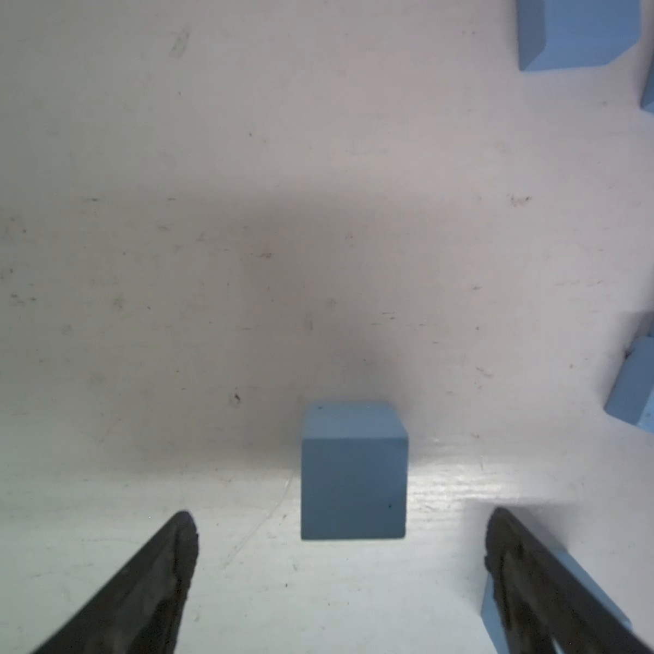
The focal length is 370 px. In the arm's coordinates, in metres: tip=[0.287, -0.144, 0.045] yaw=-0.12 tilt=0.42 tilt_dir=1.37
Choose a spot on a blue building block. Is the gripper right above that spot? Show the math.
Blue building block: pixel (354, 434)
Where the gripper would land: (341, 509)
Gap right in the picture ≈ 0.004 m
Gap up in the picture ≈ 0.020 m
Picture right, in the arm's axes = (cos(yaw), sin(yaw)) = (cos(-0.12), sin(-0.12)) = (0.993, -0.120)
Picture up, in the arm's axes = (-sin(yaw), cos(yaw)) = (0.120, 0.993)
Move = gap right × picture right + gap up × picture up = 0.004 × (0.993, -0.120) + 0.020 × (0.120, 0.993) = (0.006, 0.019) m
New position = tip + move = (0.287, -0.144) + (0.006, 0.019) = (0.293, -0.125) m
Length of the move = √(0.006² + 0.019²) = 0.01992 m
Lined up (within 0.02 m)? 0.01992 < 0.02, so yes
